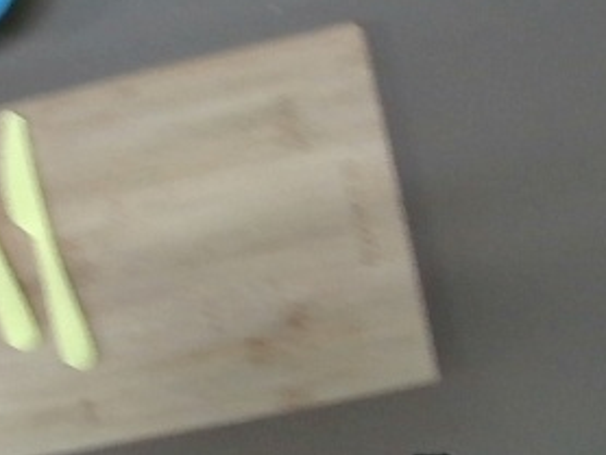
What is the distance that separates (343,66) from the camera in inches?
20.68

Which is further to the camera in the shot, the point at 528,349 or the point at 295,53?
the point at 528,349

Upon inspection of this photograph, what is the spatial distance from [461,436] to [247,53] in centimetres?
29.4

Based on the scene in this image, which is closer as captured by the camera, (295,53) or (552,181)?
(295,53)

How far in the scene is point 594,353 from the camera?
0.583 metres

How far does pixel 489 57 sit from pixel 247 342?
0.241 m

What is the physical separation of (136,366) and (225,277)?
3.44 inches

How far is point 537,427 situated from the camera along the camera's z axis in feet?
1.950

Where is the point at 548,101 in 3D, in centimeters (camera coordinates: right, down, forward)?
(15.3, -8.1, 54.5)

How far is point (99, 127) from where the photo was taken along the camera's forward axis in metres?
0.529

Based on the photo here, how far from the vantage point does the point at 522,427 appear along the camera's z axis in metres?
0.594

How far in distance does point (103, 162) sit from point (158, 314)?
107 mm

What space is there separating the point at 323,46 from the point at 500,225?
0.535 feet

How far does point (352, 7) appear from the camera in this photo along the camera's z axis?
0.528m

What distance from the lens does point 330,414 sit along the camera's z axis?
589 millimetres

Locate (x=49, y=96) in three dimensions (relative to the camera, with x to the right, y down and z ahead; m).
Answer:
(-0.163, -0.084, 0.525)

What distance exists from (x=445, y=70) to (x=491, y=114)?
0.132ft

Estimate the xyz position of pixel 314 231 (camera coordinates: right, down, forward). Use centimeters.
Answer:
(0.7, 0.2, 54.9)

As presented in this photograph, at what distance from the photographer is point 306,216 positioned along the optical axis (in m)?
0.547

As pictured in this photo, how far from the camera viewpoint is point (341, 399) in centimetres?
57.7
